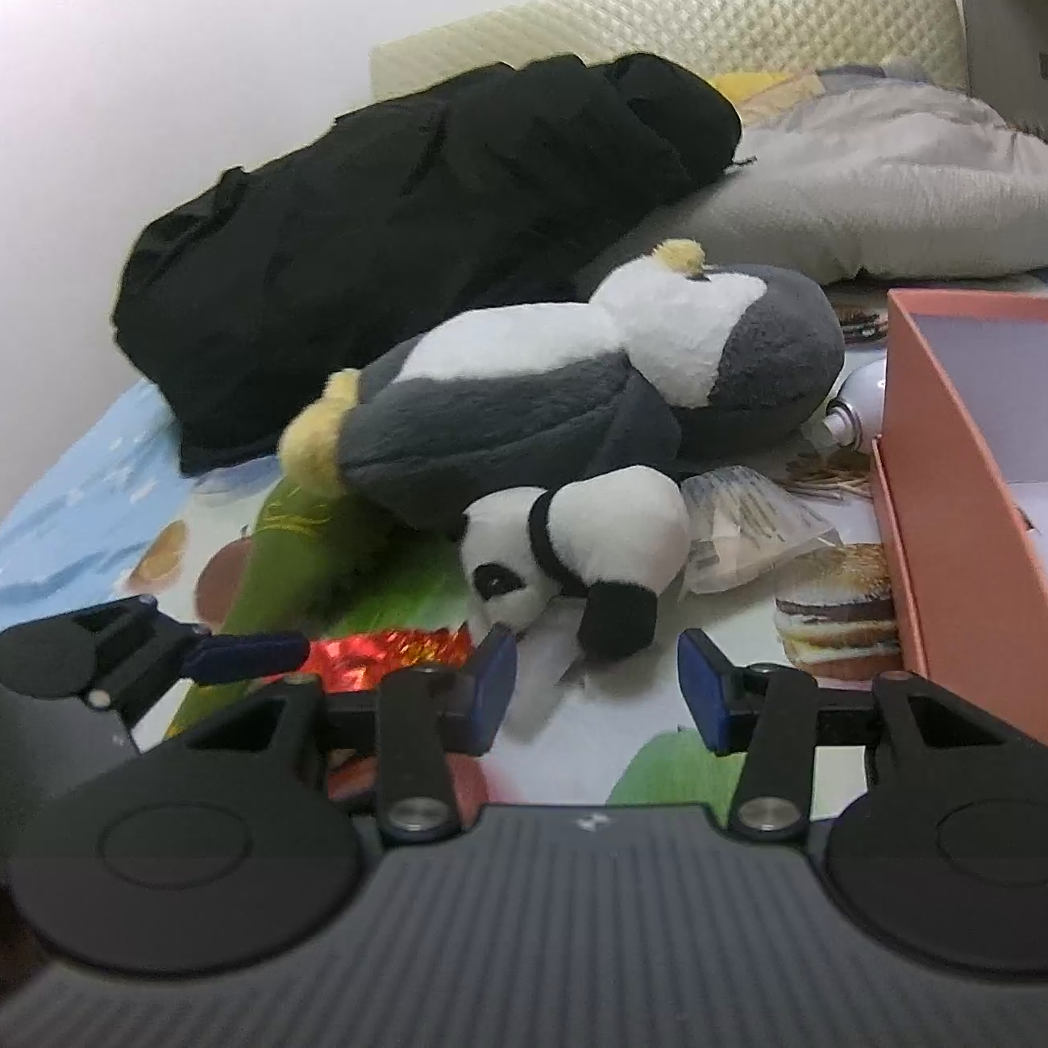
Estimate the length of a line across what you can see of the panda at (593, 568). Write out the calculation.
Real size ≈ 9.8 cm
Edge pixels: (469, 592), (689, 551)
Size in pixels = √((689 - 469)² + (592 - 551)²) = 224 px
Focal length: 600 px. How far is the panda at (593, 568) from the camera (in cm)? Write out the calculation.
Depth = focal length · real size / size in pixels = 600 · 9.8 / 224 = 26.2 cm
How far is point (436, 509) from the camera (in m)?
0.278
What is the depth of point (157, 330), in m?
0.444
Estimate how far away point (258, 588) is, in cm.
28.1
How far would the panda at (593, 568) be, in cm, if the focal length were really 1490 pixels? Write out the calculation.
Depth = focal length · real size / size in pixels = 1490 · 9.8 / 224 = 65.2 cm
